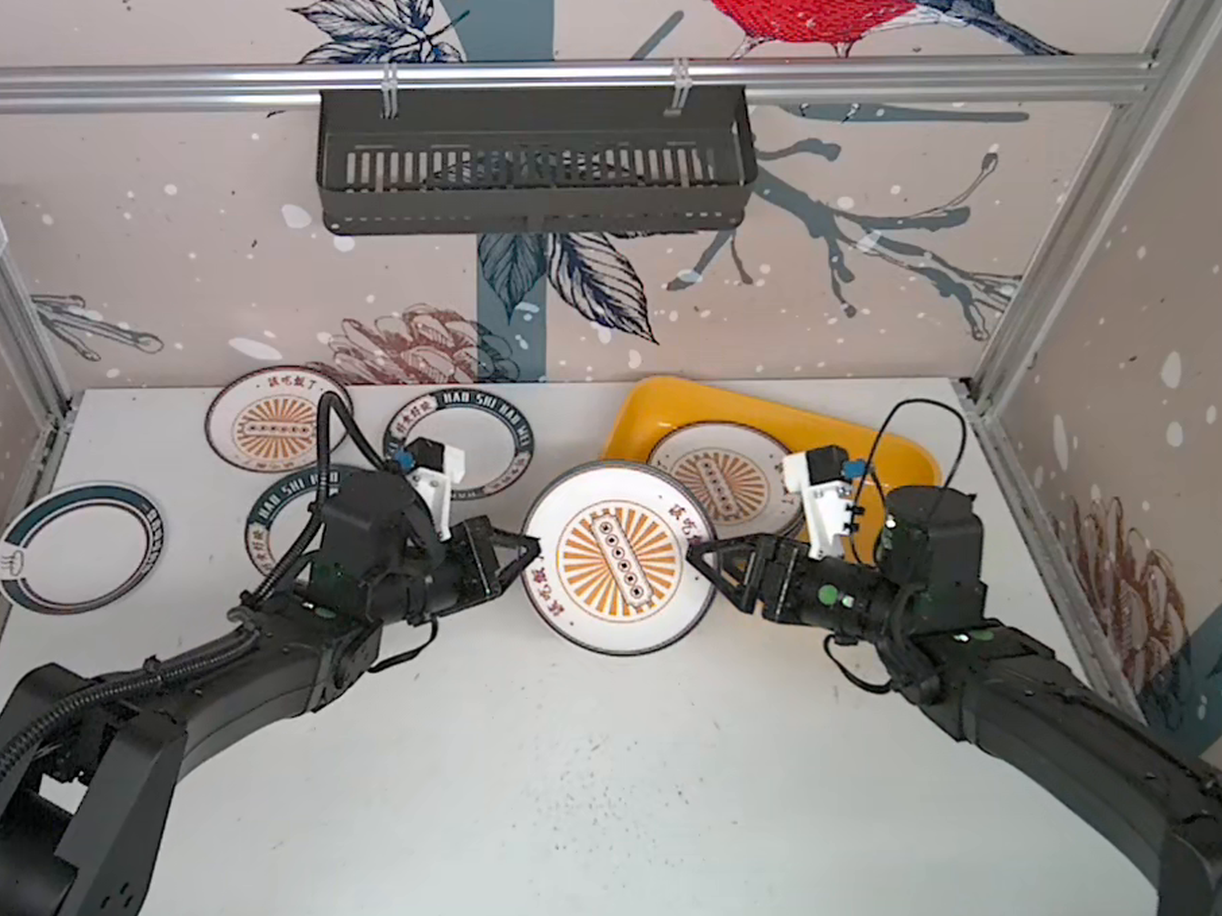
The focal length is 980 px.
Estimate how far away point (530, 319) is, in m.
1.195
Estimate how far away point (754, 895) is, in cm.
84.5
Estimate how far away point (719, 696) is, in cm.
95.8
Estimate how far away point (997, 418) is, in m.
1.265
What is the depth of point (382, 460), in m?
0.821
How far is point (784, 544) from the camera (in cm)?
76.0
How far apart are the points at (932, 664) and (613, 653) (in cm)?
26.3
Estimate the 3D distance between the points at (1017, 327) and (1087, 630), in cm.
36.3
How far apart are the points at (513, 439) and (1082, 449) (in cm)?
63.4
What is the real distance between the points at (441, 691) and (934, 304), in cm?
75.0
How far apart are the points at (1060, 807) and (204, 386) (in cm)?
100.4
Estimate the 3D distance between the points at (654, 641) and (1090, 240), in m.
0.685
